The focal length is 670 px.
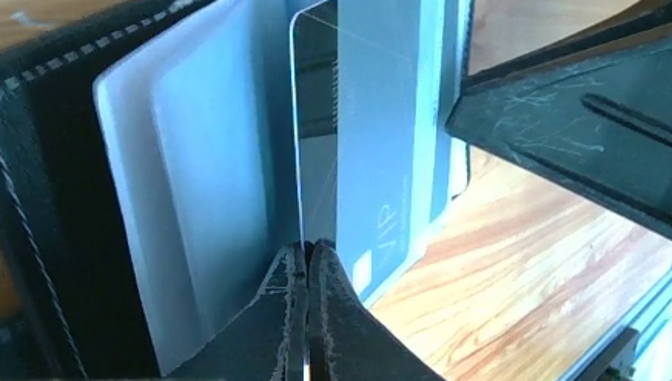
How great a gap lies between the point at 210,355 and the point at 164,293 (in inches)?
1.43

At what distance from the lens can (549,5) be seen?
0.268 meters

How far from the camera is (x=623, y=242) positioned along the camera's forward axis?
18.63 inches

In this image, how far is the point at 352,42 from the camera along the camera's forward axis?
0.143 meters

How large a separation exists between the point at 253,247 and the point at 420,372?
6.4 cm

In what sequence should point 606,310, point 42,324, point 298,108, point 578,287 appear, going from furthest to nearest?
point 606,310 > point 578,287 > point 298,108 > point 42,324

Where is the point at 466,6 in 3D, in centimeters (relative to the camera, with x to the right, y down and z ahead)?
(3.6, -5.1, 18.6)

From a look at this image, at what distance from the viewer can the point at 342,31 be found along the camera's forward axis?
139 mm

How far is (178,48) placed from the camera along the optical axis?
110 millimetres

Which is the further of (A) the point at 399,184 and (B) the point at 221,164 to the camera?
(A) the point at 399,184

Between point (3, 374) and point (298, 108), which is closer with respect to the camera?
point (3, 374)

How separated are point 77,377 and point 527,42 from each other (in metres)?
0.209

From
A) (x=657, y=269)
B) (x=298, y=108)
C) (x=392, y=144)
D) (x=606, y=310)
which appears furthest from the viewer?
(x=657, y=269)

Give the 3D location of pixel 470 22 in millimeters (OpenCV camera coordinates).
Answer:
(38, -48, 189)

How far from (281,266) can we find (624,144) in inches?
4.23

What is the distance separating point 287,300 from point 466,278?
0.171 m

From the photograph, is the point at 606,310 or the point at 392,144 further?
the point at 606,310

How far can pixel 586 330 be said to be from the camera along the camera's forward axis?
45.3 cm

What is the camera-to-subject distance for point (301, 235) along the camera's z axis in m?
0.145

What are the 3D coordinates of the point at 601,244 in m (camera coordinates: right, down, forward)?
(0.168, 0.034, 0.427)

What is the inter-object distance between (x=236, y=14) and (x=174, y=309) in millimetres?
55

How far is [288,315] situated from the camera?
0.335 feet

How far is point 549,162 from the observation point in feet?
0.604
